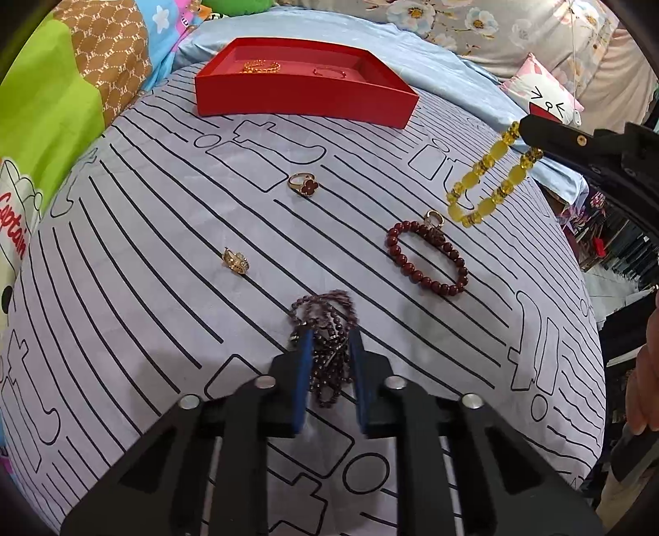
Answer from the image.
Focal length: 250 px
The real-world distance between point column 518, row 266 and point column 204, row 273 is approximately 26.7 centimetres.
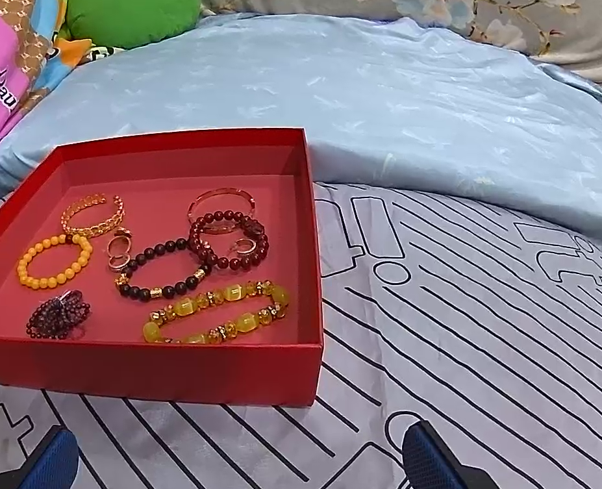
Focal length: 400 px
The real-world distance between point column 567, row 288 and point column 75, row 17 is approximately 99.5 centimetres.
